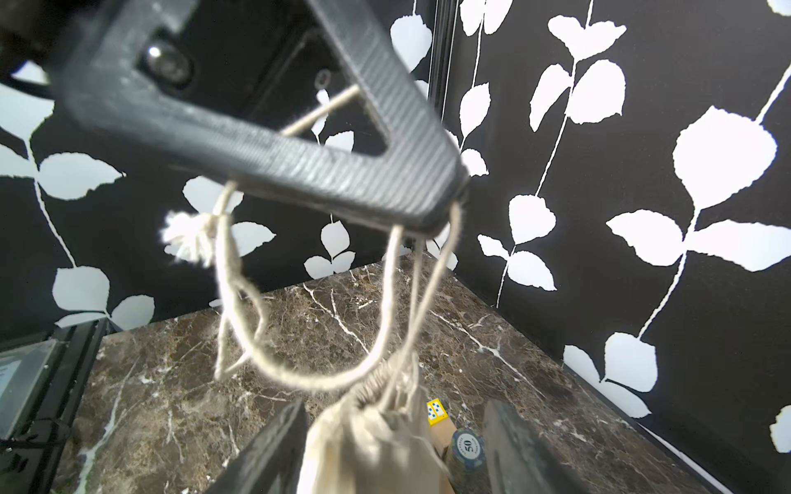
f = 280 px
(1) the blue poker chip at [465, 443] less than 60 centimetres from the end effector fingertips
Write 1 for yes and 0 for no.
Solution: 1
